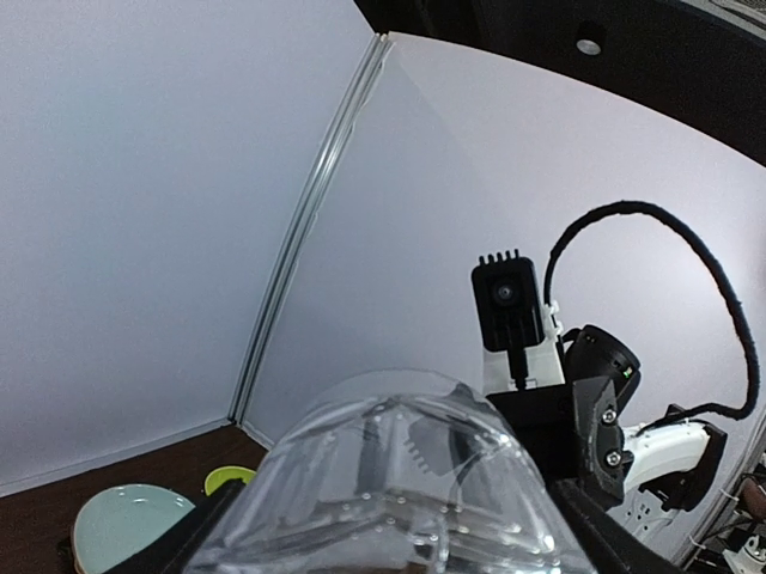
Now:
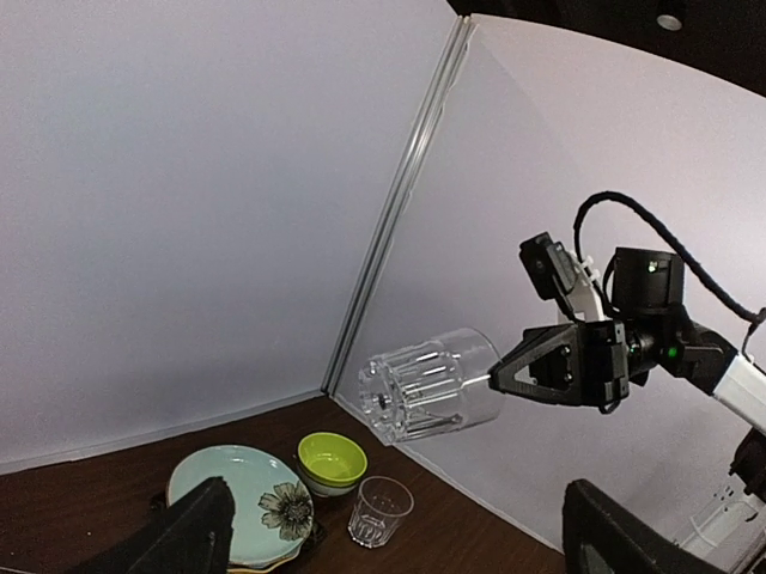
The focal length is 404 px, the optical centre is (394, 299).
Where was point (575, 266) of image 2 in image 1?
moved
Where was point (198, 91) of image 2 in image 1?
[97, 104]
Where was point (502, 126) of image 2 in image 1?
[412, 147]
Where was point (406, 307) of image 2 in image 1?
[311, 333]
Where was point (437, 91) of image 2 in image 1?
[348, 110]
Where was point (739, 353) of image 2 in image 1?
moved
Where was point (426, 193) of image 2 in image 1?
[332, 215]
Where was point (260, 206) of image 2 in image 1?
[158, 229]
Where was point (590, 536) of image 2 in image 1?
on the gripper
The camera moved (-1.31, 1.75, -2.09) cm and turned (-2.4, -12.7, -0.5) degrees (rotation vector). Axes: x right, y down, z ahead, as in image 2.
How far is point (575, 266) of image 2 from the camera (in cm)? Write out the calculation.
Same point in image 1: it moved, so can't triangulate
Estimated depth ≈ 30.5 cm
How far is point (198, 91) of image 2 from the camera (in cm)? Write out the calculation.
Same point in image 1: (97, 104)
Lens distortion: too large to triangulate
Estimated depth ≈ 43.5 cm
